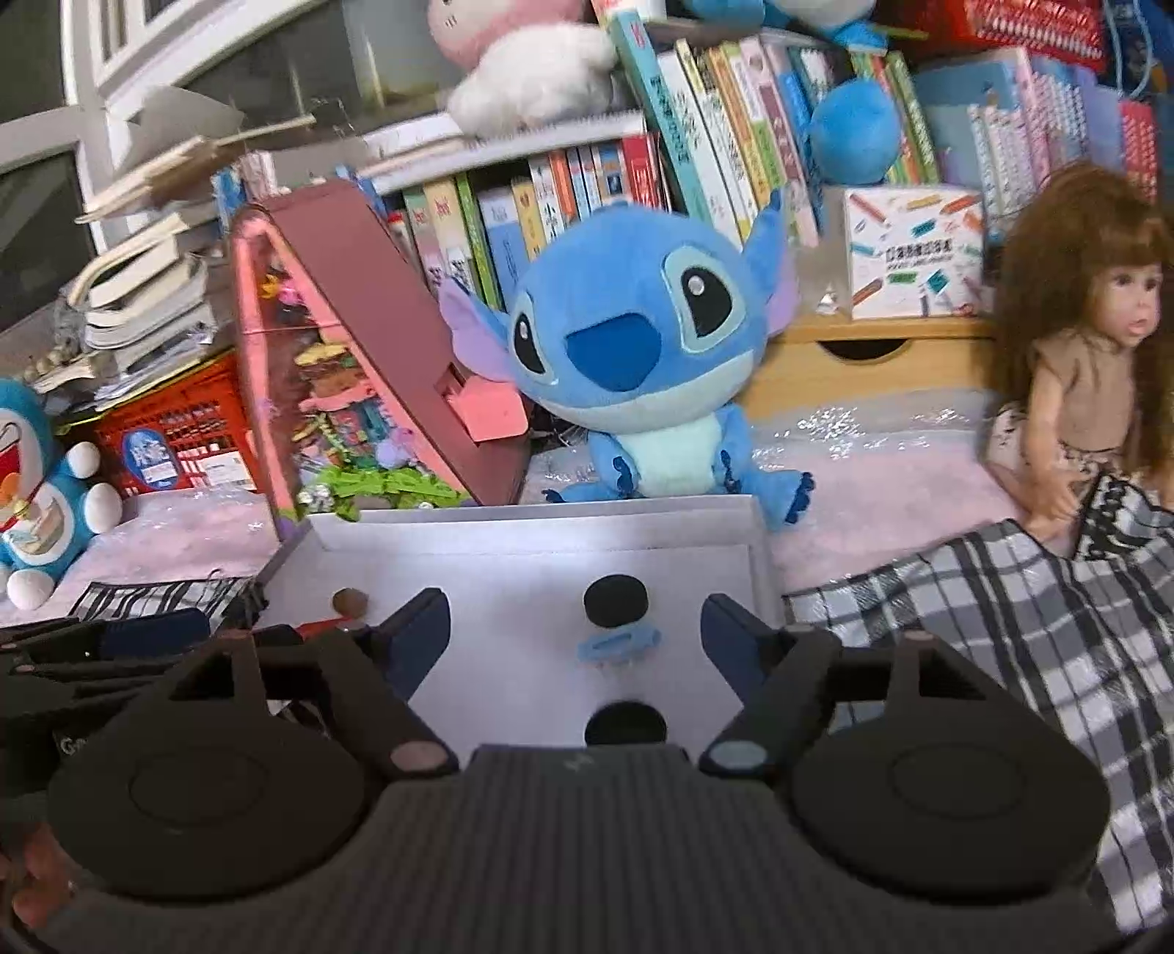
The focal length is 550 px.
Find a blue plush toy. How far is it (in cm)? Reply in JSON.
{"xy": [637, 326], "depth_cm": 24.8}
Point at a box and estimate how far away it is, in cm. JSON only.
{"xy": [910, 246], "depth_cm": 31.6}
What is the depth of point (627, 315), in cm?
24.5
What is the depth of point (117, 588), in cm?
35.7
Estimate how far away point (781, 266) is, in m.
0.29
